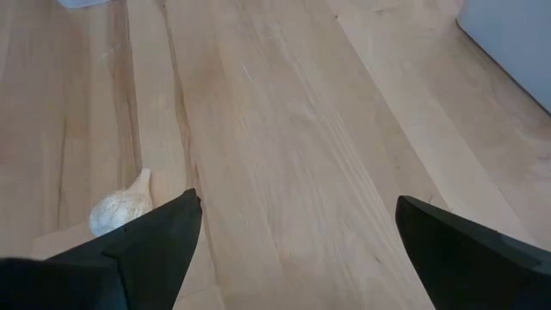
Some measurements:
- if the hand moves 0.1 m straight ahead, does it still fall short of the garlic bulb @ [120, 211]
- no
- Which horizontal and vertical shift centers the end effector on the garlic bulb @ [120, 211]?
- 0.12 m left / 0.05 m down
